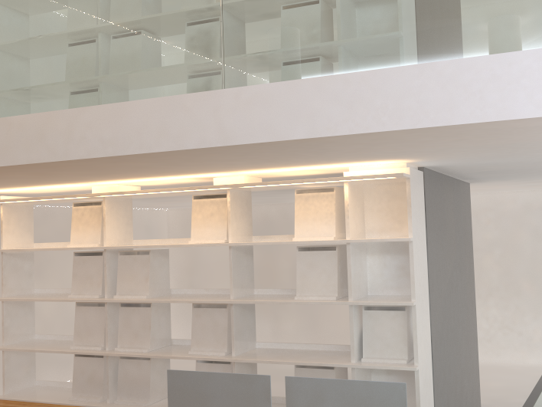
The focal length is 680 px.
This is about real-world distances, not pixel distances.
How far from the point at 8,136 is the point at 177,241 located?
5.30 ft

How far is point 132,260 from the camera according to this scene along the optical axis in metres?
4.33

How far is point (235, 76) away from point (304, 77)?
0.30 m

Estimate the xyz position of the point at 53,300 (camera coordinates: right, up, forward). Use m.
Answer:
(-1.40, -0.62, 4.42)

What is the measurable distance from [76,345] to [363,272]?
6.46 feet

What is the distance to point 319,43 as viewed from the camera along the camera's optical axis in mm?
2592

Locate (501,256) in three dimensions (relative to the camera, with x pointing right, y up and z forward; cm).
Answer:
(249, -57, 728)

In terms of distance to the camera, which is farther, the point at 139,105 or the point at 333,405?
the point at 139,105

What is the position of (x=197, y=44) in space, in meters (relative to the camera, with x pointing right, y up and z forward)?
(-0.30, 0.66, 2.81)

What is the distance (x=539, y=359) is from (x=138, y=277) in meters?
4.75

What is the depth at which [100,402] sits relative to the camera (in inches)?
171

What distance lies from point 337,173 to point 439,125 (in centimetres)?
185

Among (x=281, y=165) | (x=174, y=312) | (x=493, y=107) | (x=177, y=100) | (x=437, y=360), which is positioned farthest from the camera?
(x=174, y=312)

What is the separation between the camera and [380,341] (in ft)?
12.0

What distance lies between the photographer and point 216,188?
384cm

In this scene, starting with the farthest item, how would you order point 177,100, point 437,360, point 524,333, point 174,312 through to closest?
1. point 174,312
2. point 524,333
3. point 437,360
4. point 177,100

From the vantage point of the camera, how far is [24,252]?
490 cm

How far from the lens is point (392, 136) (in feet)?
8.27

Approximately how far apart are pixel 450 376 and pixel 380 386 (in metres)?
2.09

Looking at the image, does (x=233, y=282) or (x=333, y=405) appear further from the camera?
(x=233, y=282)

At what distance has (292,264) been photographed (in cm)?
827

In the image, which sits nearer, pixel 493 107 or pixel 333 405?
pixel 493 107

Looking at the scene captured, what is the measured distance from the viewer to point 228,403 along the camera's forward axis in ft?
8.69
